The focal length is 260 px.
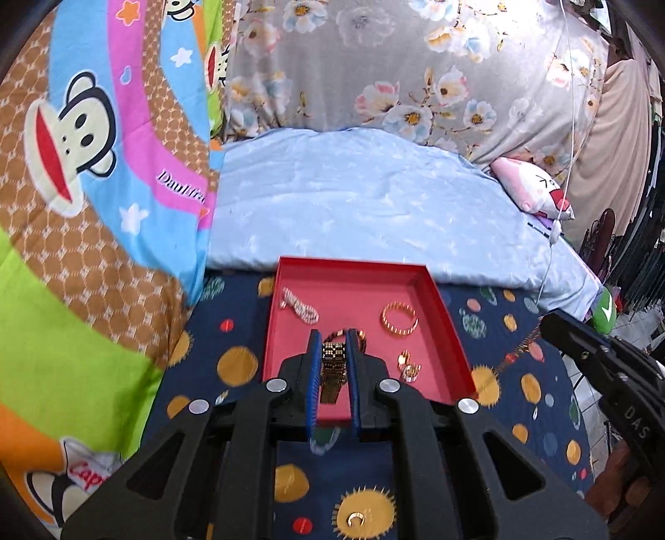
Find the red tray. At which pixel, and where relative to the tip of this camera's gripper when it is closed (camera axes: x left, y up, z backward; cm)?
(431, 311), offset (-15.4, -3.0, -24.4)

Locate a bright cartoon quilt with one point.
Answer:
(83, 249)

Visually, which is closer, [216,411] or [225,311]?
[216,411]

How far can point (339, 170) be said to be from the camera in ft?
2.39

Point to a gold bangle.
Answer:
(399,318)

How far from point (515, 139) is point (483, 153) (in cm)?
19.4

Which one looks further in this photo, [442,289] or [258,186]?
[258,186]

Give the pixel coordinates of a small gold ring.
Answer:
(355,519)

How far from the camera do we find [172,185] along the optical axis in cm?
41.0

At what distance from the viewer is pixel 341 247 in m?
0.44

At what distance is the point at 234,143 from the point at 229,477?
0.98 meters

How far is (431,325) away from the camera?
369mm

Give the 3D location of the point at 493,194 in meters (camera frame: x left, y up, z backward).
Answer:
(-0.675, 0.316, -0.885)

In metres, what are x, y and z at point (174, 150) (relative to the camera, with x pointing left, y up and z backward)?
(0.343, 0.258, -0.431)

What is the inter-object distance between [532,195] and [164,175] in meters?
1.22

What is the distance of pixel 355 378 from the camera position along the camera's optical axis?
8.3 centimetres

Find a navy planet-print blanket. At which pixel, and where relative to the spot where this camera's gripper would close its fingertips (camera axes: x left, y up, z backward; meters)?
(241, 316), offset (0.131, -0.032, -0.217)

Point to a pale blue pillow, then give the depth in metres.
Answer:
(366, 207), 0.565 metres

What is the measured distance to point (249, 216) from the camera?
0.47 metres

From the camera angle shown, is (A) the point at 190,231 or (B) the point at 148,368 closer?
(B) the point at 148,368

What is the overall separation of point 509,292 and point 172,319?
640 millimetres

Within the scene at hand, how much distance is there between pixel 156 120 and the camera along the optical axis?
0.39 meters

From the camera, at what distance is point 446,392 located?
0.29m
